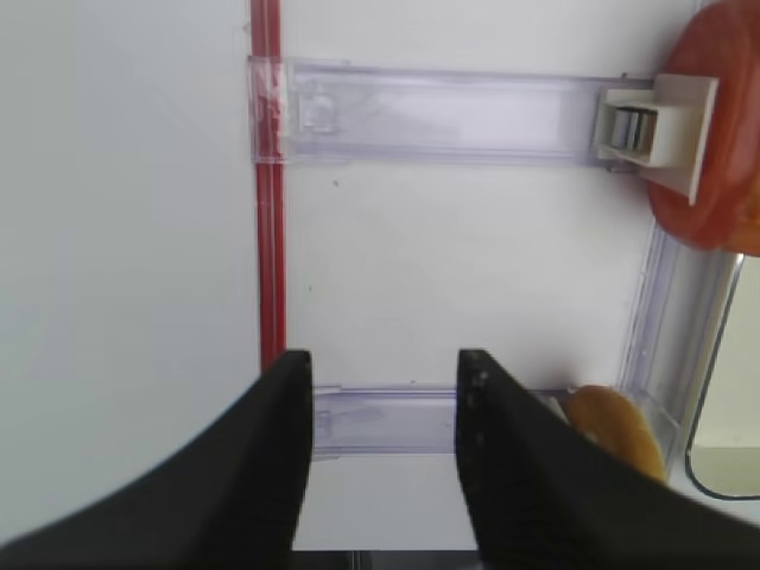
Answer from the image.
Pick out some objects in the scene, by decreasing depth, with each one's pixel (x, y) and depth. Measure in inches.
orange-brown potato: [608, 418], 8.6 in
white plastic clip: [663, 131], 7.5 in
red tomato: [722, 42], 7.0 in

